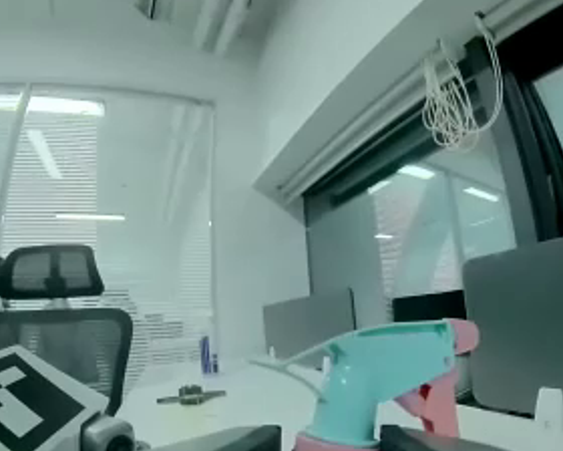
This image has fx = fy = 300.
What's the range from the camera to pixel [377, 168] in cm?
165.3 cm

What is the depth value of pixel [366, 441] in cm?
8.5 cm

What's the as-the-crow-flies distance from pixel [366, 441] to pixel [501, 41] in cm?
106.0 cm

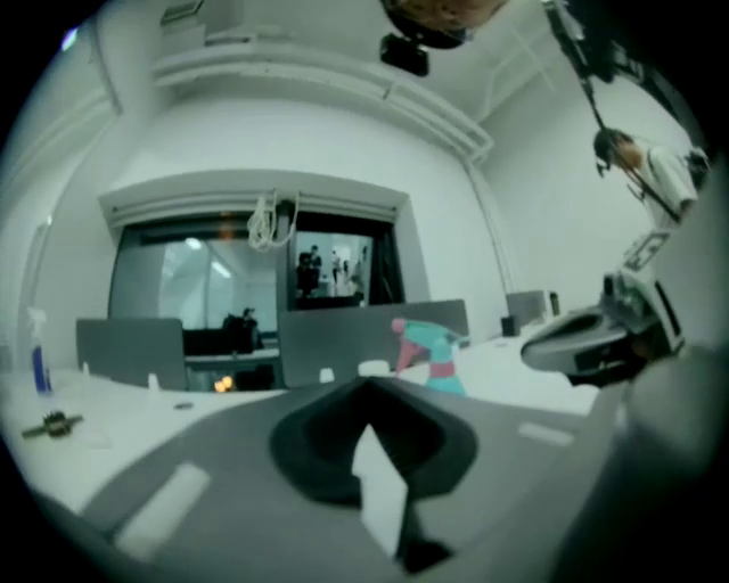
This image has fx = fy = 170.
What's the range from the camera to pixel [453, 153] in cm?
163.1 cm

What is the depth value of pixel [411, 317] in cm?
65.2 cm

What's the as-the-crow-flies distance from pixel [418, 236] to pixel [505, 214] in cm?
144.1 cm

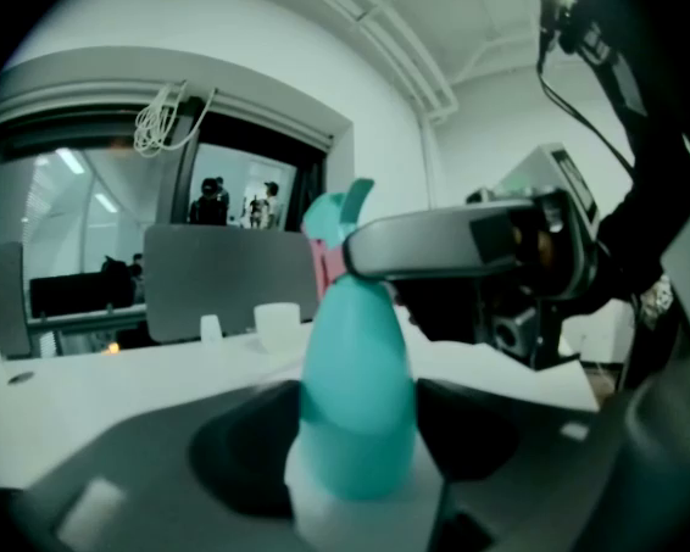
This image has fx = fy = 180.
What's the range from the camera to pixel [245, 371] in cm?
23.6 cm

What is the depth value of pixel [273, 372] in cm?
23.4 cm

What's the as-the-crow-flies distance from pixel [349, 375] to pixel [379, 144] in cm?
137.1 cm

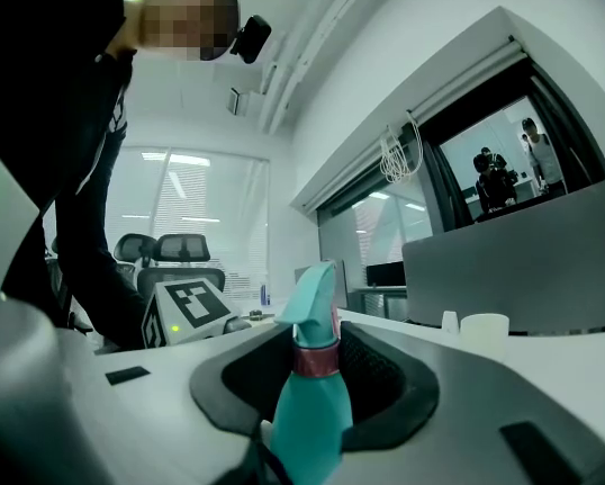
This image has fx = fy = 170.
What's the range from the camera to pixel [425, 256] in cm?
39.0 cm

What is the depth value of pixel [330, 228] in cm?
195.6 cm

What's the as-the-crow-flies distance from pixel [263, 233] to pixel [314, 215] in cm?
64.5 cm

